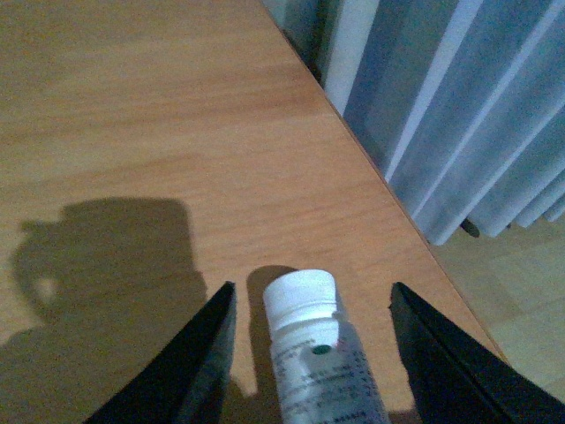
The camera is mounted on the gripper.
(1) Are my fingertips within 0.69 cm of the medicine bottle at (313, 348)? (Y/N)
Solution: N
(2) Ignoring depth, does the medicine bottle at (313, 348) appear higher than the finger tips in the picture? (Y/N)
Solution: N
